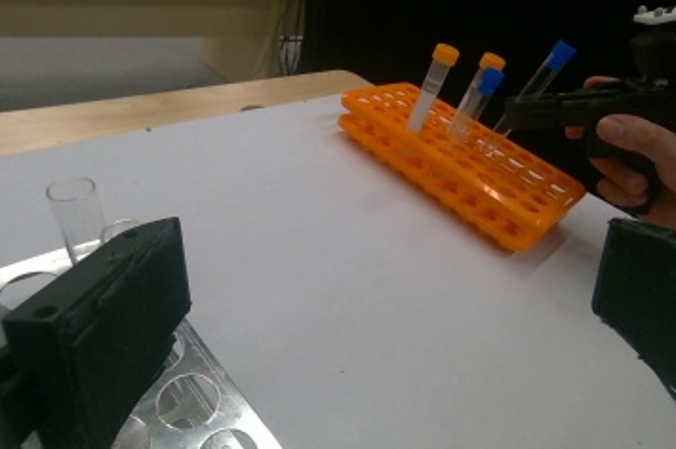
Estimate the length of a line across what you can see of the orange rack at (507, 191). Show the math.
True size ≈ 24.1 cm
Edges: (342, 95), (555, 222)
Apparent size = √((555 - 342)² + (222 - 95)²) = 248 px
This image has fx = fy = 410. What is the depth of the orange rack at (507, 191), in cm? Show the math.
Distance from the camera = focal length · true size / apparent size = 410 · 24.1 / 248 = 39.8 cm
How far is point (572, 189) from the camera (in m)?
0.397
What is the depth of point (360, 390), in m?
0.233
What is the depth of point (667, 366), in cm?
7.8
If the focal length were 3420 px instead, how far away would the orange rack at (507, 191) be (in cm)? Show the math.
Distance from the camera = focal length · true size / apparent size = 3420 · 24.1 / 248 = 332.3 cm
